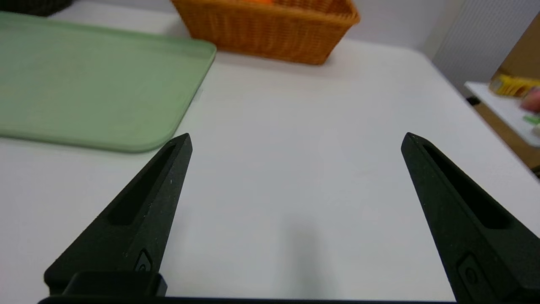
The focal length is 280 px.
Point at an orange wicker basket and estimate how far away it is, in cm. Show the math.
Location: (289, 30)
Edge pixels: (190, 32), (345, 32)
Apparent span = 345 - 190 = 155 px
Actual span ≈ 23.9 cm
Distance = focal length * actual span / apparent span = 280 * 23.9 / 155 = 43.2 cm
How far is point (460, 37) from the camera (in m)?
0.91
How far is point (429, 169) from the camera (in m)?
0.10
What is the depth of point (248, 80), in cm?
39.3
